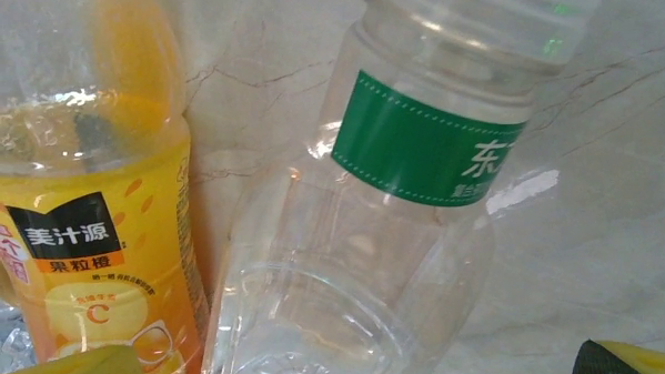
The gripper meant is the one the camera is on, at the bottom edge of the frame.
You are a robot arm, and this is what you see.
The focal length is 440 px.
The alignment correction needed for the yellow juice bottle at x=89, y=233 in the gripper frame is 7.1 cm left and 1.4 cm up.
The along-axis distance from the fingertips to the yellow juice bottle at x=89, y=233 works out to 3.1 cm.
